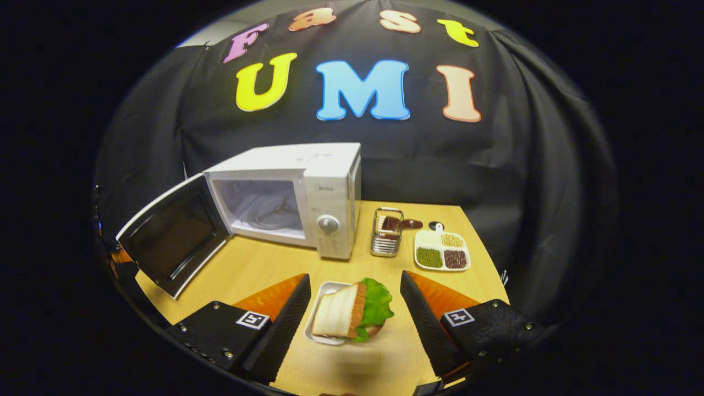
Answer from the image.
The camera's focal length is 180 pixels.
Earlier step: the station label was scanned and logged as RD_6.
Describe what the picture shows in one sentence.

A gripper's two fingers are on either side of a sandwich-like item with a green leaf on a white tray, with an open microwave, a metal rack and a divided dish on the table behind it, in front of a dark backdrop with colorful letters.

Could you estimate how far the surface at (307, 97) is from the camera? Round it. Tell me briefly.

Somewhere near 21 inches.

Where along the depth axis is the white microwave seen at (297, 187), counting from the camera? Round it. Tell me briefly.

Depth: 13 inches.

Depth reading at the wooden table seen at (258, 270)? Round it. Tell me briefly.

Close to 14 inches.

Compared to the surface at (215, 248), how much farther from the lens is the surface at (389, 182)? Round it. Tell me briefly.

That's about 10 inches.

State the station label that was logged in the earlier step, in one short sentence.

The logged station label was RD_6.

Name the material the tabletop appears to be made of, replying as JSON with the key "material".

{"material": "wood"}

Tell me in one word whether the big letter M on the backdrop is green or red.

Blue

